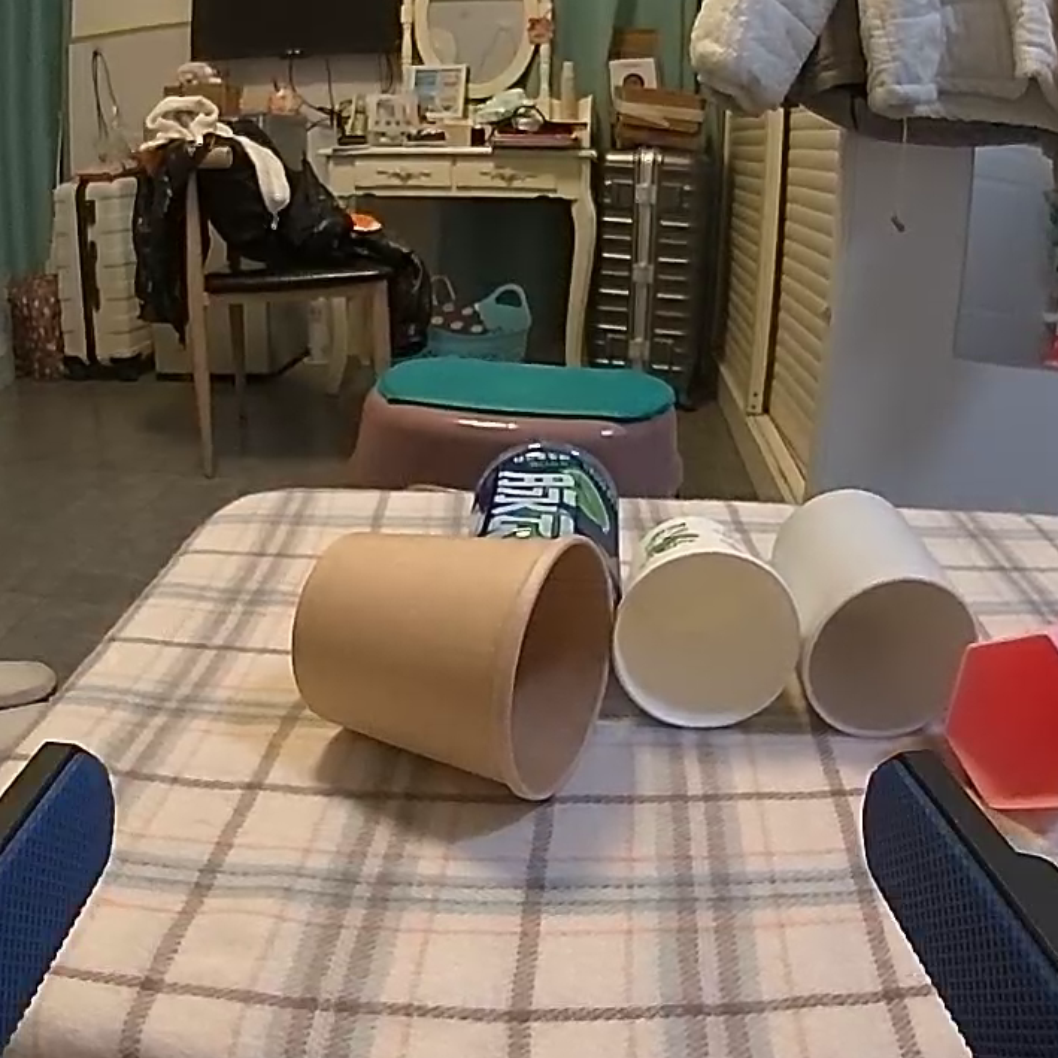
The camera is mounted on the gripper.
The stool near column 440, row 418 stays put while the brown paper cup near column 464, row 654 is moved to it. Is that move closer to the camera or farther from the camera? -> farther
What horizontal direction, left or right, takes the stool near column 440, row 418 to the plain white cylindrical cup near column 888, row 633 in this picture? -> right
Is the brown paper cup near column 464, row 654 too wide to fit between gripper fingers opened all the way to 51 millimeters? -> Yes
